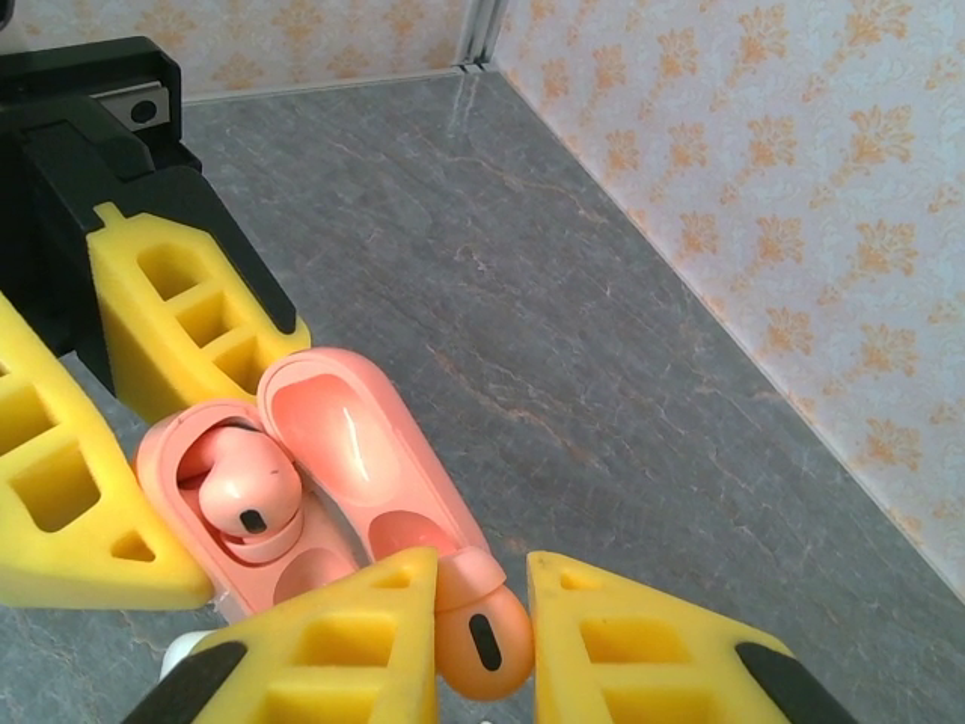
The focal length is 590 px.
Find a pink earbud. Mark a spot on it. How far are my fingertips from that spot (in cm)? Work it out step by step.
Where the fingertips would meet: pixel (490, 578), depth ≈ 9.3 cm
Pink earbud: pixel (249, 493), depth ≈ 8.9 cm
Forward = object depth − fingertip depth = 8.9 − 9.3 = -0.4 cm
Right of the fingertips ≈ -3.7 cm
Down from the fingertips ≈ -1.4 cm
Straight-line distance = √(forward² + right² + down²) = √((-0.4)² + (-3.7)² + (-1.4)²) = 4.0 cm
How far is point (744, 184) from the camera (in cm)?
59.7
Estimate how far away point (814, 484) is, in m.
0.552
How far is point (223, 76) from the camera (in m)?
0.687
